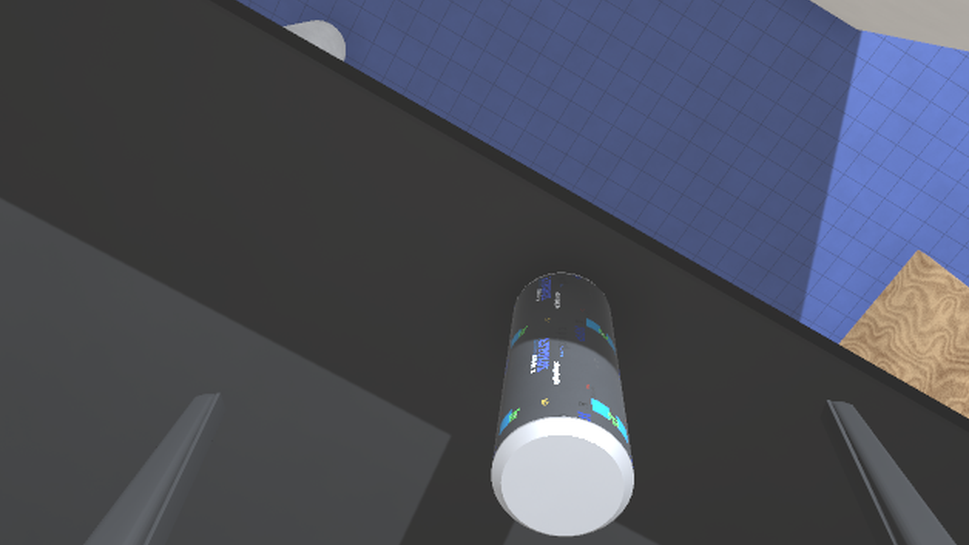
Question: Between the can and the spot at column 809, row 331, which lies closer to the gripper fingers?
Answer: The can

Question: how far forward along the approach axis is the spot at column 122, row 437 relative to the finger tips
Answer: 7.5 in

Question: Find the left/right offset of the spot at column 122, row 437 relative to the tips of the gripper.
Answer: 9.6 in to the left

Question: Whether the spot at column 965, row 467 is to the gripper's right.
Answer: Yep

